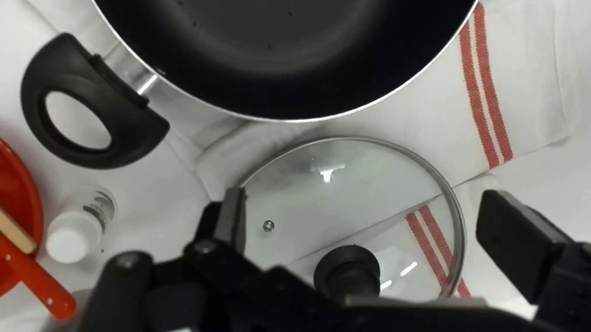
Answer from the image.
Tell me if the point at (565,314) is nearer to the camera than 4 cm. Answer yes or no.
No.
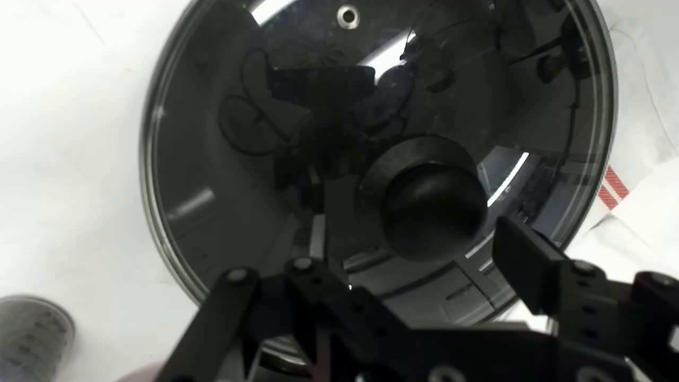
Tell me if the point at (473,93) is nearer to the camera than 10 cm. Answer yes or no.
No.
